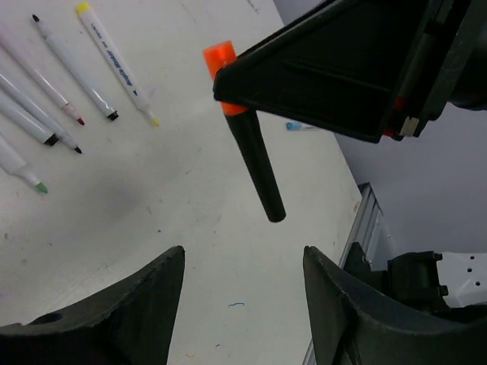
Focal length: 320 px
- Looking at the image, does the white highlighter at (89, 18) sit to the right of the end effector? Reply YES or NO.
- NO
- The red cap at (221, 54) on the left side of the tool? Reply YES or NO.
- YES
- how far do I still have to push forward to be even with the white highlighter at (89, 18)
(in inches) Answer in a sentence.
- The forward offset of the white highlighter at (89, 18) from the gripper's fingertips along the gripper's pointing direction is 8.0 in.
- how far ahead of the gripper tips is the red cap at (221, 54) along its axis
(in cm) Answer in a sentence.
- Along where the gripper points, the separation between its tips and the red cap at (221, 54) is 6.4 cm.
